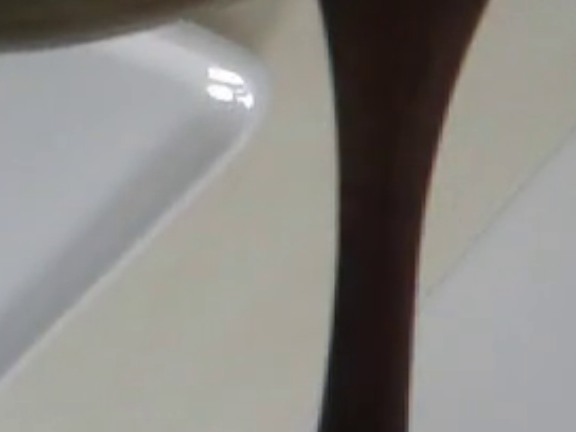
In the actual world, the surface at x=121, y=401 is how far from the surface at x=547, y=62?

23.1cm

In the actual world, the surface at x=515, y=37 is how far from the surface at x=41, y=176?

19.7cm

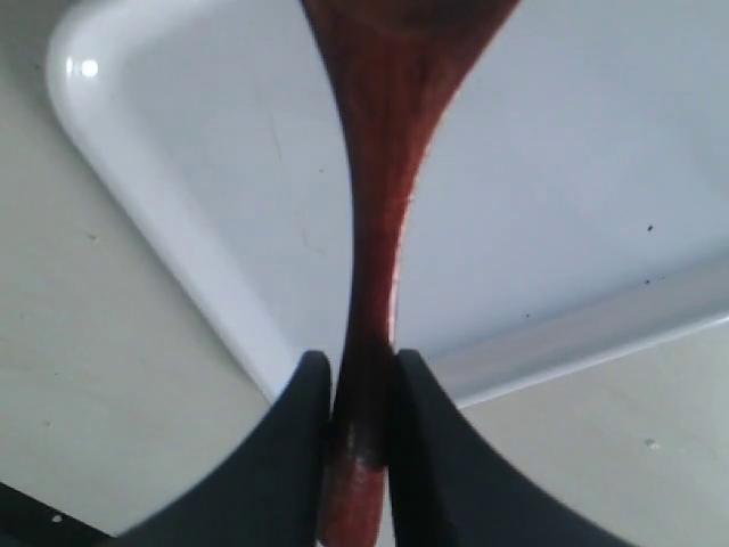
In the actual world, the surface at x=570, y=162 is how far from the surface at x=134, y=367?

19.0cm

In the actual world, the surface at x=548, y=282 is how far from the surface at x=378, y=382?

13.0cm

